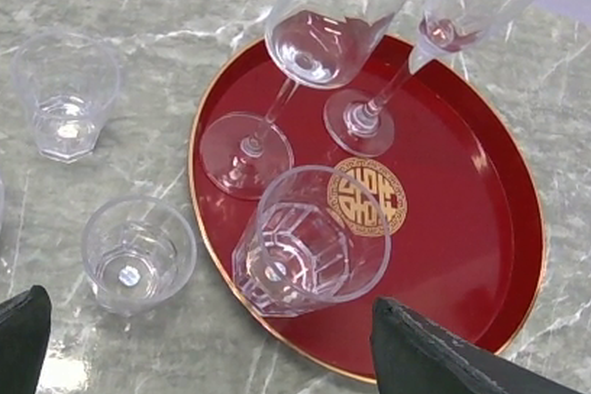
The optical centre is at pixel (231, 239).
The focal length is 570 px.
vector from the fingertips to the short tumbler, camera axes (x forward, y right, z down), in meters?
(0.263, -0.112, -0.122)

